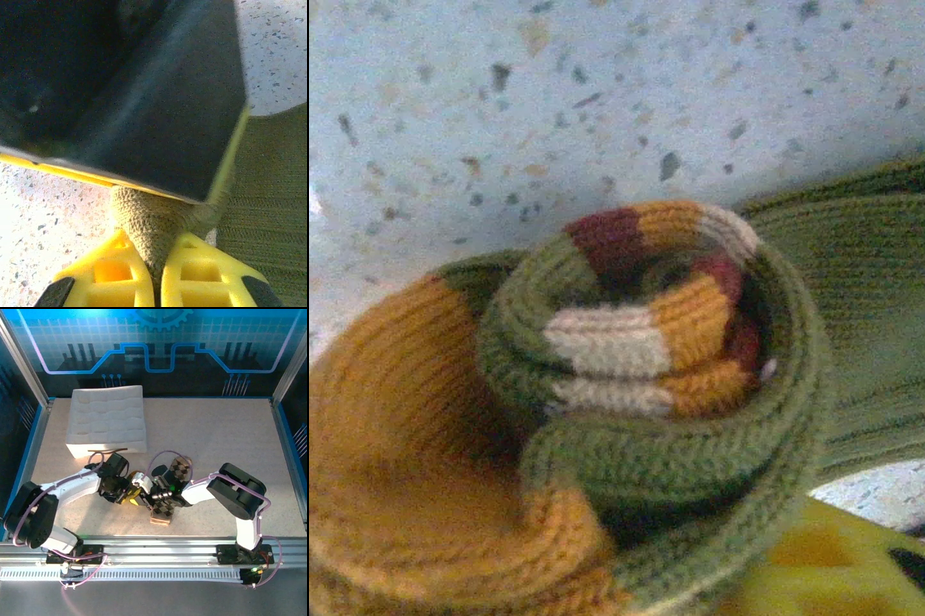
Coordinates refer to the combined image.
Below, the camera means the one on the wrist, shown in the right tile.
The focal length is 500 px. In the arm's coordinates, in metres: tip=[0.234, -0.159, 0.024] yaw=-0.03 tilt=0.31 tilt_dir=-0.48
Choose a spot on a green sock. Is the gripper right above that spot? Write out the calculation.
Green sock: pixel (640, 388)
Going straight down, the gripper lands at: (610, 423)
Gap right in the image: about -0.003 m
Gap up in the image: about 0.039 m
Image right, in the arm's axes = (cos(yaw), sin(yaw)) = (cos(-0.03), sin(-0.03)) = (1.000, -0.030)
Image up, in the arm's axes = (-sin(yaw), cos(yaw)) = (0.030, 1.000)
Move = gap right * image right + gap up * image up = -0.003 * (1.000, -0.030) + 0.039 * (0.030, 1.000) = (-0.002, 0.039) m
Goal = tip + move = (0.234, -0.159) + (-0.002, 0.039) = (0.232, -0.120) m
Distance to move = sqrt((-0.002)^2 + 0.039^2) = 0.039 m
Lined up (within 0.02 m)? 0.039 >= 0.02, so no
